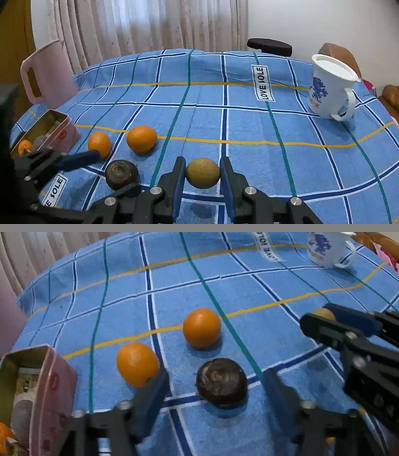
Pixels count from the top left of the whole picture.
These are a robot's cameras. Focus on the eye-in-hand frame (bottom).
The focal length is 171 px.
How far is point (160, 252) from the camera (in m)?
0.276
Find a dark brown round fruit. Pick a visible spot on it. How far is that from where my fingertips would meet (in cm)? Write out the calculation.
Where the fingertips would meet: at (215, 371), depth ≈ 13.1 cm
Dark brown round fruit: at (221, 384), depth ≈ 11.3 cm
Ahead = object depth - fingertip depth = 11.3 - 13.1 = -1.8 cm
Right of the fingertips ≈ 0.4 cm
Down from the fingertips ≈ 0.4 cm
Straight-line distance = √(ahead² + right² + down²) = √((-1.8)² + 0.4² + 0.4²) = 1.9 cm
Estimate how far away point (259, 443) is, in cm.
10.0
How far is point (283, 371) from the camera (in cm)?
13.9
